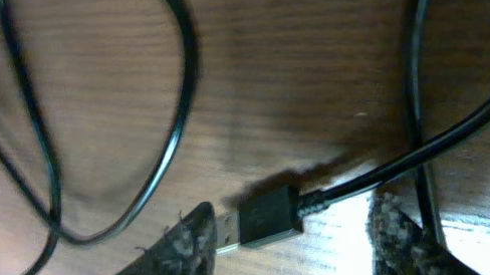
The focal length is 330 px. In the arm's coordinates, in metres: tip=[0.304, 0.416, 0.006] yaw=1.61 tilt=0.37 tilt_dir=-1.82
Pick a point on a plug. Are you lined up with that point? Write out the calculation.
Plug: at (263, 223)
Going straight down, the gripper lands at: (287, 234)
Gap right in the image ~ -0.008 m
Gap up in the image ~ 0.000 m
Image right, in the arm's axes = (cos(yaw), sin(yaw)) = (cos(1.61), sin(1.61)) = (-0.039, 0.999)
Image up, in the arm's axes = (-sin(yaw), cos(yaw)) = (-0.999, -0.039)
Move = gap right * image right + gap up * image up = -0.008 * (-0.039, 0.999) + 0.000 * (-0.999, -0.039) = (0.000, -0.008) m
Target = tip + move = (0.304, 0.416) + (0.000, -0.008) = (0.304, 0.408) m
Length of the move = sqrt(0.000**2 + (-0.008)**2) = 0.008 m
Lined up (within 0.02 m)? 0.008 < 0.02, so yes
